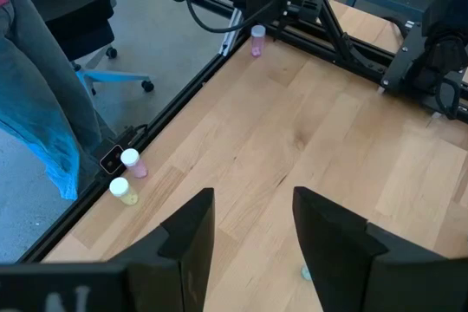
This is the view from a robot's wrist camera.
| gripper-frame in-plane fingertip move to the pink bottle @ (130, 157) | 6 inches to the left, 4 inches down |
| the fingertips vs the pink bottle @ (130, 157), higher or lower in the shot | lower |
